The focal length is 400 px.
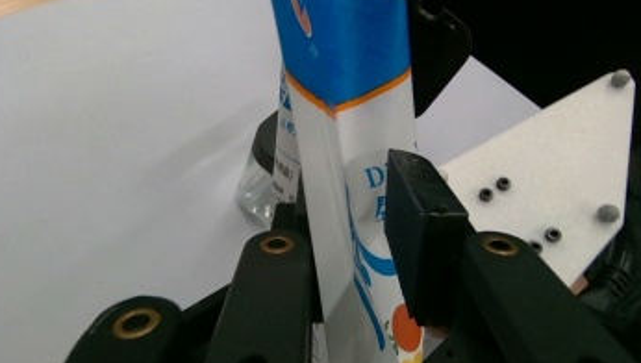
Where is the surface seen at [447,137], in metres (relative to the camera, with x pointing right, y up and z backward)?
(0.133, 0.046, -0.422)

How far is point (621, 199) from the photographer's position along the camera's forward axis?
119mm

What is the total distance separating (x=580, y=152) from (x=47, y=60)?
36.0 centimetres

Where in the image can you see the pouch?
(347, 95)

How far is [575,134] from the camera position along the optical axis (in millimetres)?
131

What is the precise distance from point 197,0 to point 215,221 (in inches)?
9.71

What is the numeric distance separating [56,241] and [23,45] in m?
0.172

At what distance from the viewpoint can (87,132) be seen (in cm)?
29.2

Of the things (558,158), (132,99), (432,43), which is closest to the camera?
(558,158)

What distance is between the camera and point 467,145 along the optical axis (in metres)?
0.428

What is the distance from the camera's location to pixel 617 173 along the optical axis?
123 mm

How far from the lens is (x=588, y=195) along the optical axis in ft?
0.398

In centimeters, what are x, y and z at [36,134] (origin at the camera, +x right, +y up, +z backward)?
(-19.8, 3.3, -27.8)

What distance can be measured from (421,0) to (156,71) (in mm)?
226

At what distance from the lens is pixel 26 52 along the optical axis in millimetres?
309

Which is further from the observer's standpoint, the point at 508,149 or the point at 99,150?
the point at 99,150

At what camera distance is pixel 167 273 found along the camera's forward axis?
0.851ft

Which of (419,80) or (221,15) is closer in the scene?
(419,80)
